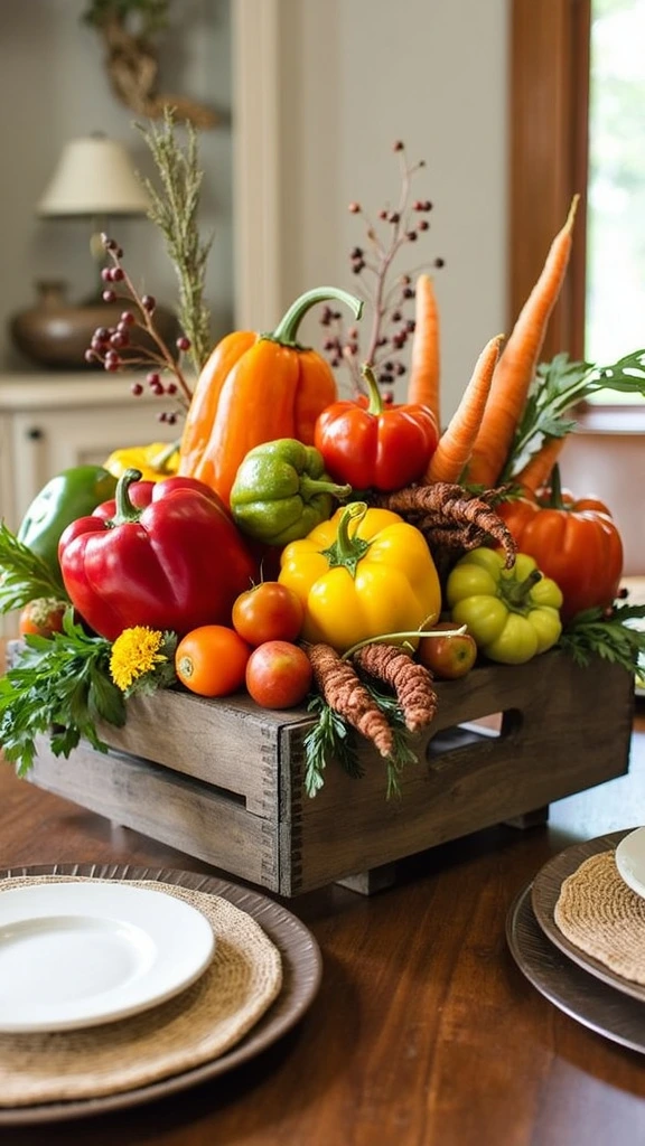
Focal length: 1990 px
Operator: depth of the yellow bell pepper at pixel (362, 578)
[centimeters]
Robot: 104.7 cm
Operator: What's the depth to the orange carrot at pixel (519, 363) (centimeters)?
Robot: 123.7 cm
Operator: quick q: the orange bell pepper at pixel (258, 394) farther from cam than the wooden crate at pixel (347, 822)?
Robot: Yes
